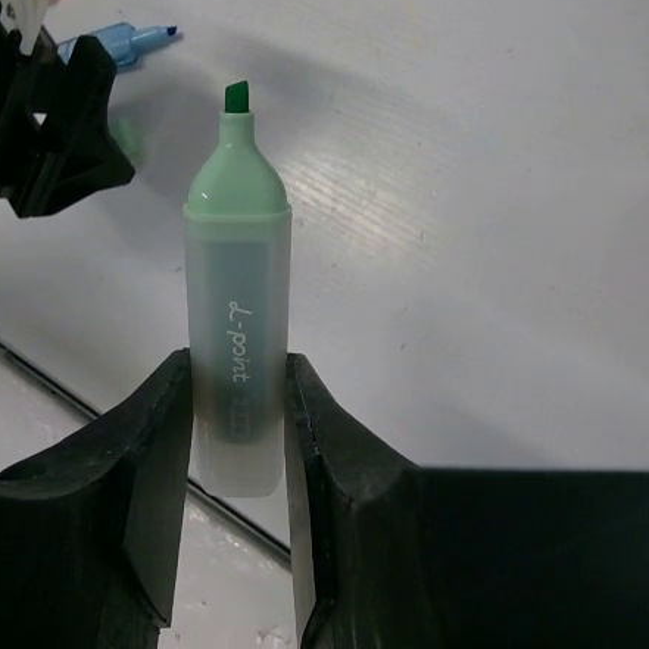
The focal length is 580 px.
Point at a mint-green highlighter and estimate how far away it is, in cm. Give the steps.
Location: (237, 211)
Edge pixels: (187, 289), (287, 289)
Span in pixels = 287 − 187 = 100 px
Real span ≈ 2.3 cm
Distance from the camera = focal length × real span ÷ span in pixels = 580 × 2.3 ÷ 100 = 13.3 cm
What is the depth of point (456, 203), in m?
0.313
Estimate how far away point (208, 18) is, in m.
0.363
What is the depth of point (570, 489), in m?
0.033
